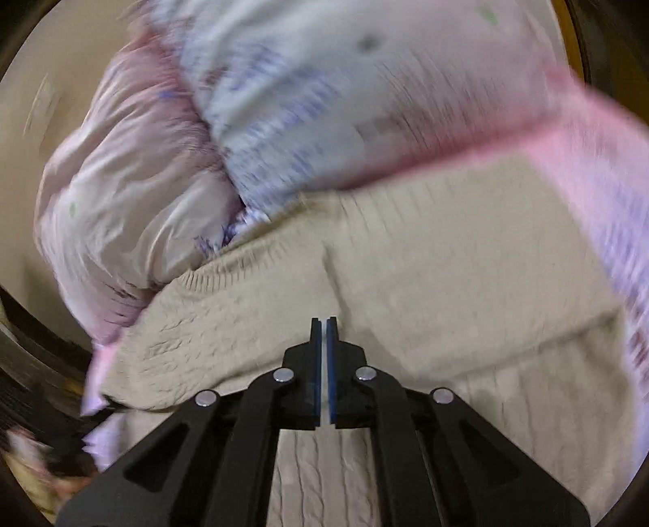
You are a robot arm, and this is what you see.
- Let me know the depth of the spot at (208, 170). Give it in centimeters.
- 25 cm
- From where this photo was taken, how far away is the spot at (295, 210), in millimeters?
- 237 mm
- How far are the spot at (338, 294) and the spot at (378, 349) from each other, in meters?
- 0.05 m
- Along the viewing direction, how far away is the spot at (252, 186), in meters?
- 0.24 m
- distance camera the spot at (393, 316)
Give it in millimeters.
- 141 mm
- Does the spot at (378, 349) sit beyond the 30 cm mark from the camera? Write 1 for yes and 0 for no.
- 0
